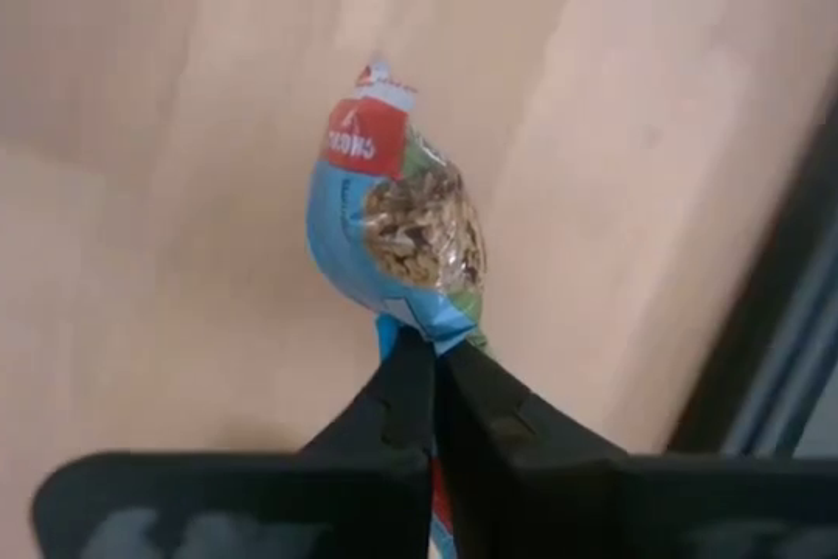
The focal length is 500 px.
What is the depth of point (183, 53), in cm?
12.7
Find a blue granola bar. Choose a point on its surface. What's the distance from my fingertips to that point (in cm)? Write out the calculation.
Where the fingertips would meet: at (426, 361), depth ≈ 10.9 cm
Blue granola bar: at (402, 233), depth ≈ 9.1 cm
Forward = object depth - fingertip depth = 9.1 - 10.9 = -1.8 cm
Right of the fingertips ≈ -0.6 cm
Down from the fingertips ≈ -2.6 cm
Total distance = √(forward² + right² + down²) = √((-1.8)² + (-0.6)² + (-2.6)²) = 3.2 cm
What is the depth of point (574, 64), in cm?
14.5
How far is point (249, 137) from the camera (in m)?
0.134
